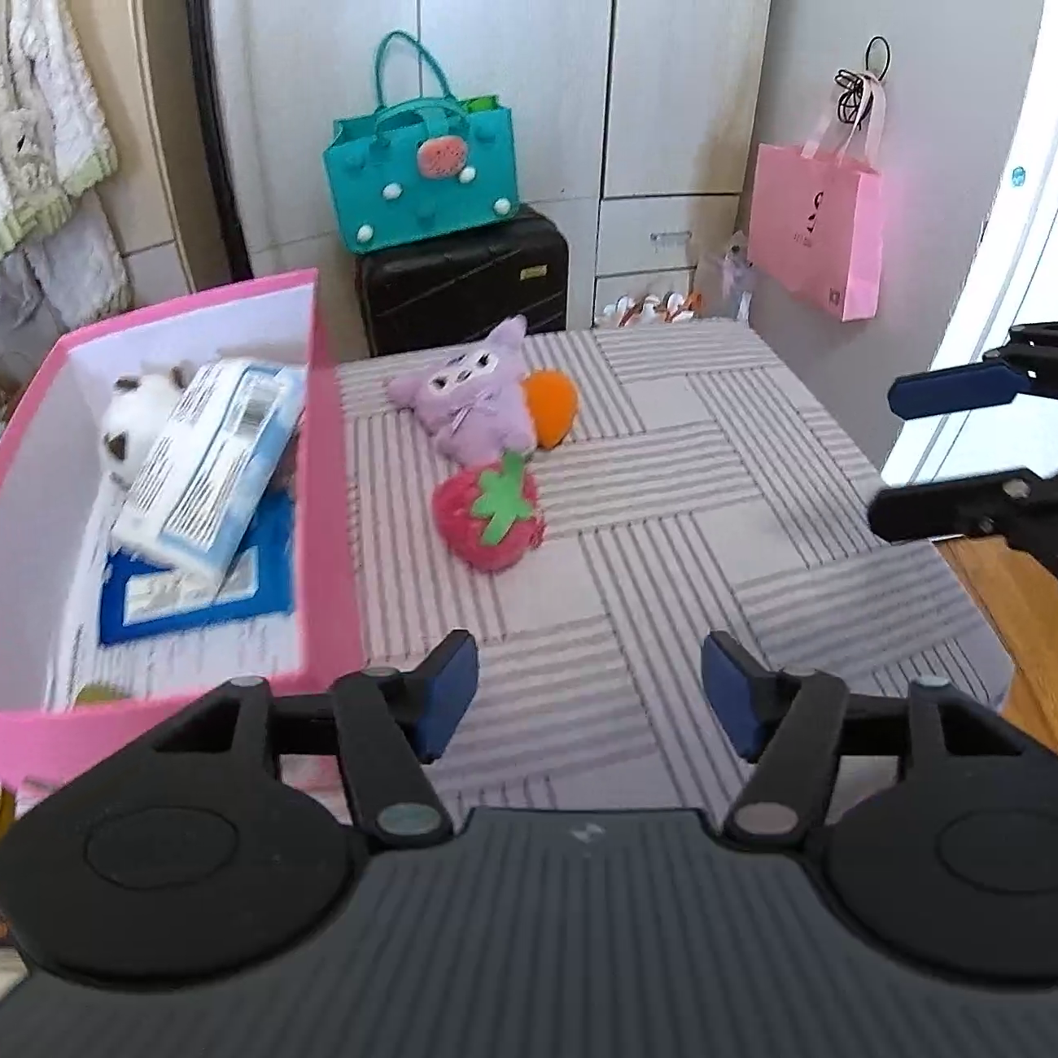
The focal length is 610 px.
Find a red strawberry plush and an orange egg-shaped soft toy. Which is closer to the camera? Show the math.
Red strawberry plush: at (487, 509), depth: about 31.4 cm
Orange egg-shaped soft toy: at (550, 395), depth: about 38.8 cm
Depths: 31.4 < 38.8
Closer to the camera: red strawberry plush
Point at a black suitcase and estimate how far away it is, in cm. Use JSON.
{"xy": [433, 291], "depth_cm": 91.0}
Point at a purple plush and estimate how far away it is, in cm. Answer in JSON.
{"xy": [469, 402], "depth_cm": 37.4}
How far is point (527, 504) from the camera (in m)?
0.325
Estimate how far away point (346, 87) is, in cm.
78.7
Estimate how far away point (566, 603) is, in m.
0.319
